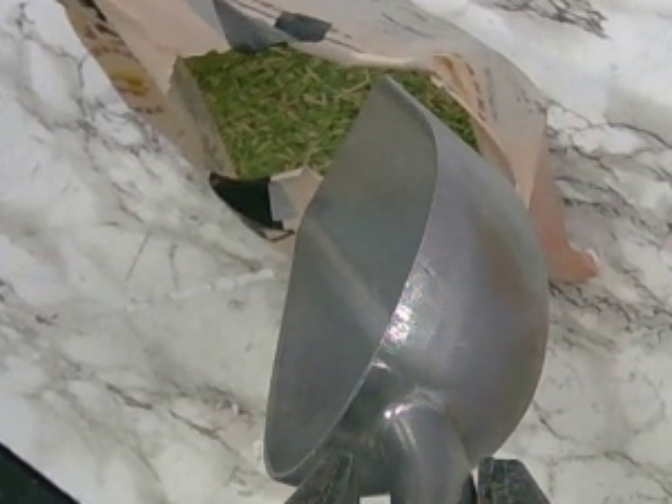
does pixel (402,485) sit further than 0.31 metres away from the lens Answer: No
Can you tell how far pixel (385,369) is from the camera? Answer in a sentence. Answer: The depth of pixel (385,369) is 0.15 metres.
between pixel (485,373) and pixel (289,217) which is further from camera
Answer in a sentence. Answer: Comparing how far pixel (485,373) and pixel (289,217) are from the camera, the farther is pixel (289,217).
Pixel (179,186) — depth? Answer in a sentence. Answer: Measured from the camera, pixel (179,186) is 0.52 metres away.
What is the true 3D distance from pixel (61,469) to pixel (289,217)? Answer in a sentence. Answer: The 3D distance between pixel (61,469) and pixel (289,217) comes to 0.30 metres.
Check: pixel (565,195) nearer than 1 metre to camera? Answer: Yes
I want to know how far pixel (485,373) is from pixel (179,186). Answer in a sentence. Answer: The real-world distance between pixel (485,373) and pixel (179,186) is approximately 0.38 metres.
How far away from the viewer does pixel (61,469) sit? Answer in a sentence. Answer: The z-distance from the camera to pixel (61,469) is 0.52 metres.
